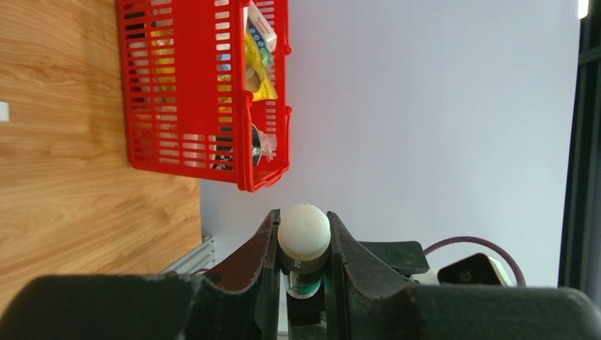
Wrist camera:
the small white cap at pixel x=303, y=231 breadth (cm) ... 1.8
true distance the red basket at pixel x=191, y=120 to the small white cap at pixel x=303, y=231 (cm) ... 45.8
camera depth of the red basket at pixel x=191, y=120 (cm) ... 50.3
